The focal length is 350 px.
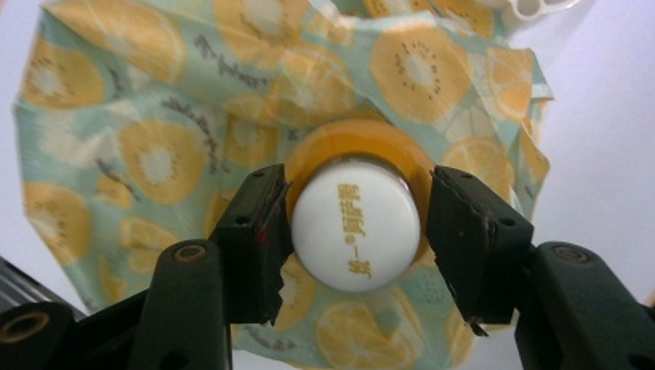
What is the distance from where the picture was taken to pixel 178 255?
0.229 feet

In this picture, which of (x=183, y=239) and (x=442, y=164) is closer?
(x=442, y=164)

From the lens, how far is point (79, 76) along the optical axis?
6.43 inches

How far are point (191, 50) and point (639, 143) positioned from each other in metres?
0.276

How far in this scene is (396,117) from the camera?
0.159 meters

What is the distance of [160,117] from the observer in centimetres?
17.5

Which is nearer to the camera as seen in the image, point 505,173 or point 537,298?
point 537,298

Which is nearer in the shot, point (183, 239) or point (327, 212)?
point (327, 212)

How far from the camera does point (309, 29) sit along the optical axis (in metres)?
0.157

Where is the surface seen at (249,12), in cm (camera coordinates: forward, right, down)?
(15.6, -3.6, -7.8)

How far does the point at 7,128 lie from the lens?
0.266 meters

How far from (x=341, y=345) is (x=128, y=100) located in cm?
15.6

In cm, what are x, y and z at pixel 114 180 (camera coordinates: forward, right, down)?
(18.6, -11.5, -0.3)

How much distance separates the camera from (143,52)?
5.91 inches

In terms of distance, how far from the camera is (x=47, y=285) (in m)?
0.269

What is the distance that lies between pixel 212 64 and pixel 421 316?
16.0 cm

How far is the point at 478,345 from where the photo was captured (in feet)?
0.790

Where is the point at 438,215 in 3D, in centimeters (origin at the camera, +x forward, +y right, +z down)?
(9.8, 3.1, 0.9)

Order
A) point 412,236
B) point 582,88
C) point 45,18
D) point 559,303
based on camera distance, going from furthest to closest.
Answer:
1. point 582,88
2. point 45,18
3. point 412,236
4. point 559,303

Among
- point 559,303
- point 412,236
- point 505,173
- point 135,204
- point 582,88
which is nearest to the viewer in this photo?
point 559,303

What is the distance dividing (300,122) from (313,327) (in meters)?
0.101

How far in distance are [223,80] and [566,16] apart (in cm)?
22.1

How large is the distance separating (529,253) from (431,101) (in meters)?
0.107
